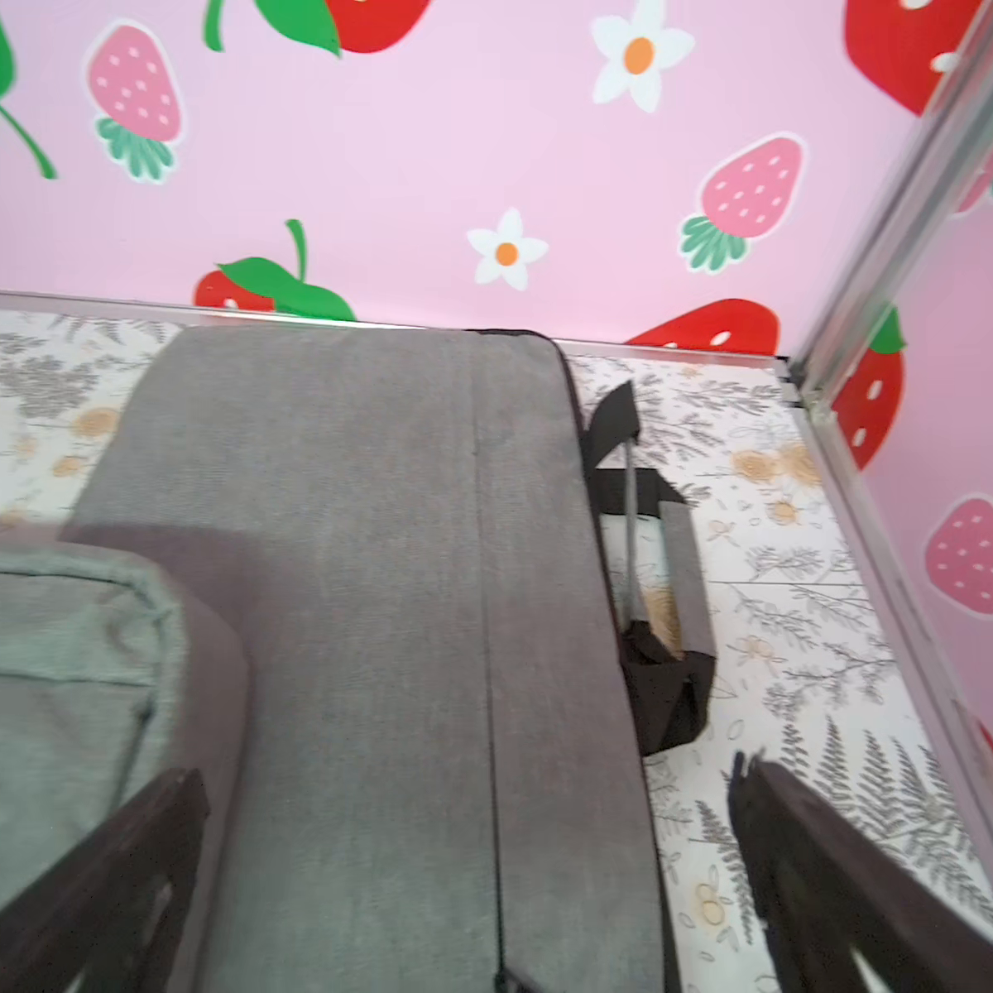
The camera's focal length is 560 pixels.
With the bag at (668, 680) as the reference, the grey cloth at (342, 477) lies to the left in the picture.
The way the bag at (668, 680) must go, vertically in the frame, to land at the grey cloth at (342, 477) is up.
